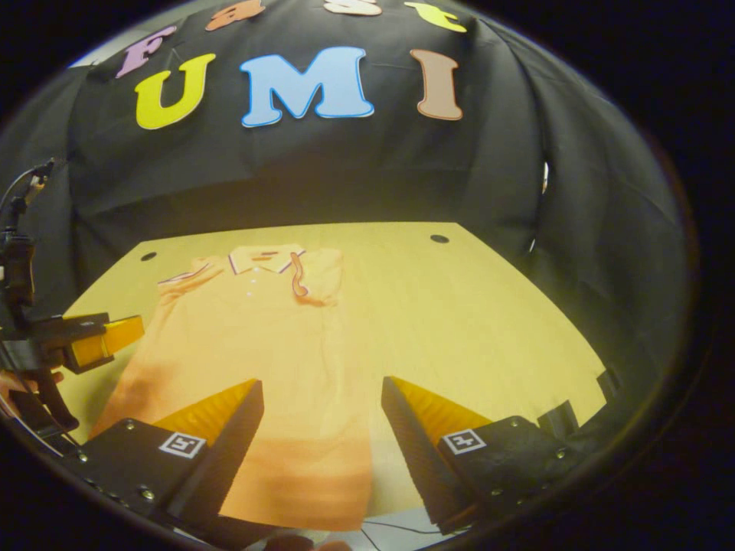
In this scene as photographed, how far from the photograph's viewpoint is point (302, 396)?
23.1cm

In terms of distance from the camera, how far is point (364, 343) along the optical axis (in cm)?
31.5

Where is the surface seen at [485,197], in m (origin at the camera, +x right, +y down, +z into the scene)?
(0.390, -0.277, 0.687)

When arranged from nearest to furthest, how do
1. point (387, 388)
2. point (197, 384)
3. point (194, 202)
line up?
point (387, 388), point (197, 384), point (194, 202)

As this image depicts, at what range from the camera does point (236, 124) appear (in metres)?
0.455

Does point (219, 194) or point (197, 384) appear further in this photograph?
point (219, 194)

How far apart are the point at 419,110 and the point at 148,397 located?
87.0 cm

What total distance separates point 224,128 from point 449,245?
691 mm

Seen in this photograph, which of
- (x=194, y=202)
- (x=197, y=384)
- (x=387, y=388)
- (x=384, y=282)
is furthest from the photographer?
(x=194, y=202)

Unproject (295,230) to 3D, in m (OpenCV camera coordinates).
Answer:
(-0.194, -0.142, 0.646)

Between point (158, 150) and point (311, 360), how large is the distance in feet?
2.519

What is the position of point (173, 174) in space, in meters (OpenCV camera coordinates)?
(-0.537, -0.345, 0.483)

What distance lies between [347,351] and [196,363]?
20.2 cm

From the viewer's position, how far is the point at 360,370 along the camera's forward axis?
0.275m

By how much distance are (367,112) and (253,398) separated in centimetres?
68.0

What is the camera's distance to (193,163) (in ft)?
1.590

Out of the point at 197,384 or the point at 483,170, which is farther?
the point at 483,170

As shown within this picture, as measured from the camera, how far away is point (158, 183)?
47.8 centimetres

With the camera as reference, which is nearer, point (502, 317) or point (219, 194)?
point (502, 317)

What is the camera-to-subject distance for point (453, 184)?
2.237ft

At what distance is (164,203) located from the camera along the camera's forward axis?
1.710 ft

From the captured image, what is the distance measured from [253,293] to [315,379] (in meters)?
0.217

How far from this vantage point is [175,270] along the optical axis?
0.432m
